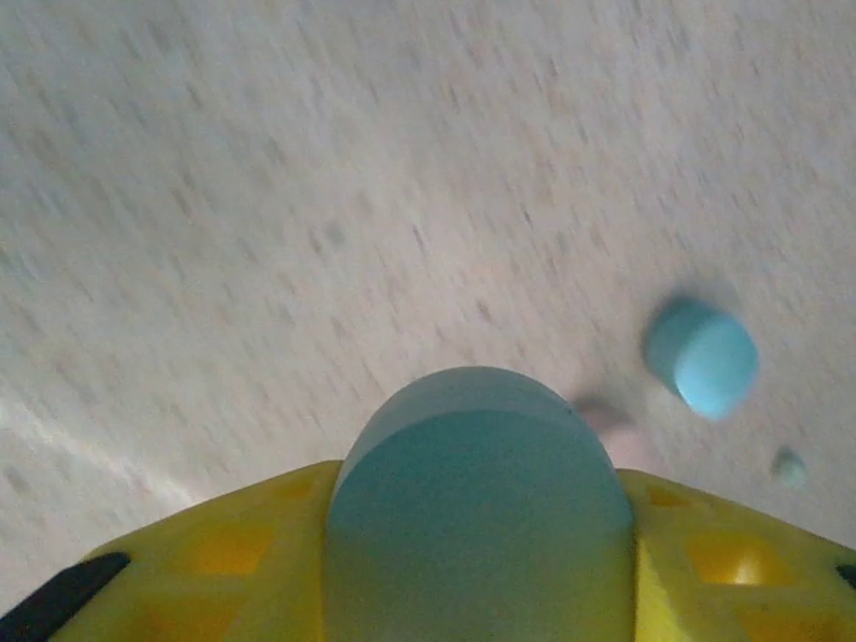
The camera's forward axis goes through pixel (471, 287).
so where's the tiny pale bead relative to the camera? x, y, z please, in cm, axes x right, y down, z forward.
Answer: [20.3, 11.5, 36.0]
